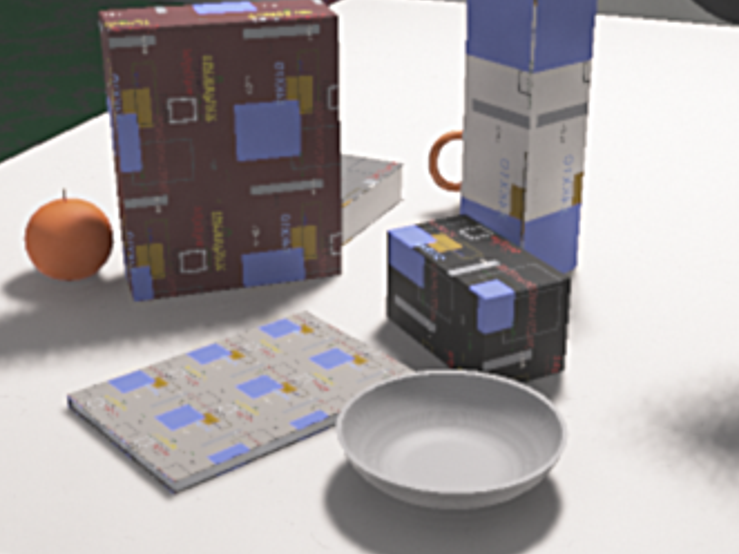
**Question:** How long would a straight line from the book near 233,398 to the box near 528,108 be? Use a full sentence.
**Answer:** The 3D distance between the book near 233,398 and the box near 528,108 comes to 29.8 cm.

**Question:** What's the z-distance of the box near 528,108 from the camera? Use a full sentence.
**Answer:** The photo places the box near 528,108 at a depth of 87.1 cm.

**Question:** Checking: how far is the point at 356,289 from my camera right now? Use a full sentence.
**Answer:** Relative to the camera, the point at 356,289 sits at a depth of 93.0 cm.

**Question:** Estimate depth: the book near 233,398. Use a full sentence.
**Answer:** From where the picture was taken, the book near 233,398 is about 76.3 cm away.

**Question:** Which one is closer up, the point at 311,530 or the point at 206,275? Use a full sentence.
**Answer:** In this photo, of the point at 311,530 and the point at 206,275, the one closer to the camera is the point at 311,530.

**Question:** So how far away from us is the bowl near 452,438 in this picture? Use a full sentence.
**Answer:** The bowl near 452,438 is at a depth of 72.8 cm.

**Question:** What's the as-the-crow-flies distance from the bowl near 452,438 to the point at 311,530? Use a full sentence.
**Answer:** As the crow flies, the bowl near 452,438 to the point at 311,530 is 11.6 cm.

